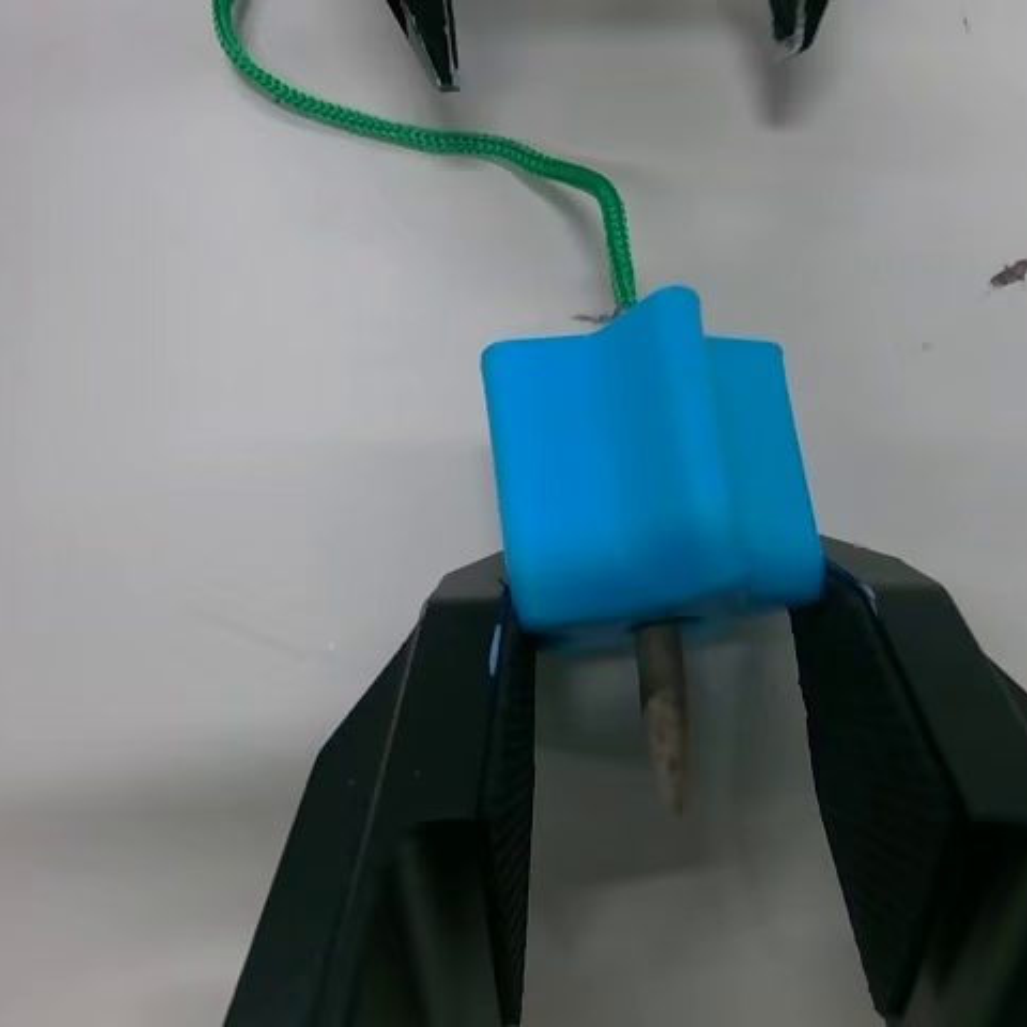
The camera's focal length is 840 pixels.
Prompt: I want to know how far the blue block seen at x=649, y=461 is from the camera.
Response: The blue block seen at x=649, y=461 sits about 7.6 cm away.

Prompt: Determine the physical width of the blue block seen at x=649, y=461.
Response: It measures about 3.0 cm.

